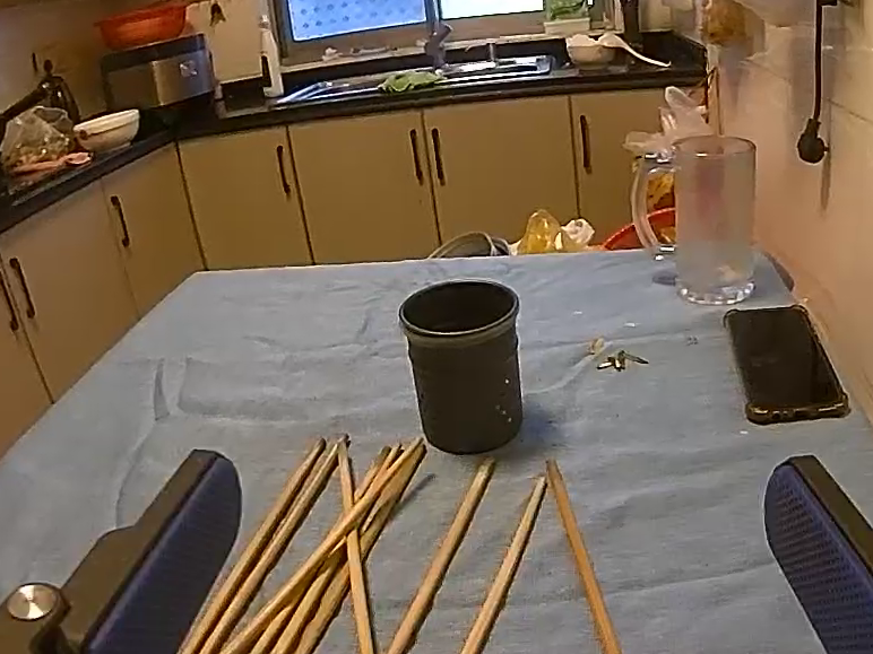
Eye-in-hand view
Prompt: Would a gripper moving from the holder cup seen at <461, 366> to the black phone seen at <784, 364> need to go rightward in the frame? Return JSON.
Response: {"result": "yes"}

Prompt: If I poke the left side of the holder cup seen at <461, 366>, as seen in the image, does it move closer to the black phone seen at <784, 364>? Return JSON.
Response: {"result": "yes"}

